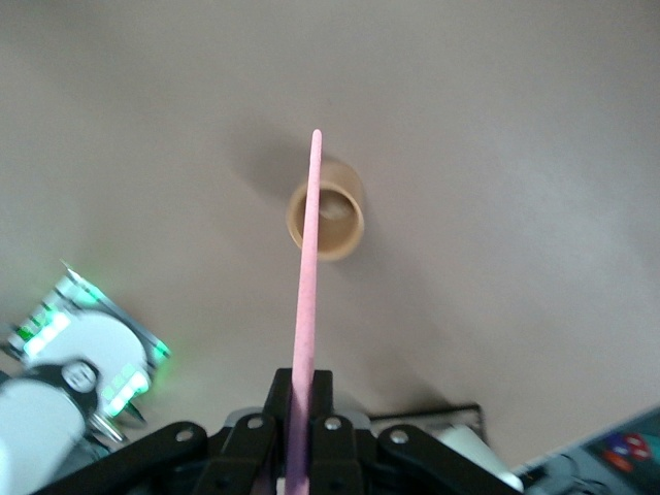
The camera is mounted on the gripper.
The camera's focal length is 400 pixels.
The chopstick at (x=306, y=310) sits 160 millimeters from the camera.
Measured from the camera, pixel (x=432, y=390) is 644 millimeters away.
Going straight from the chopstick at (x=306, y=310) to pixel (x=349, y=321) covers 453 millimeters.
Seen from the camera, pixel (x=171, y=105) lies at a depth of 495 millimeters.
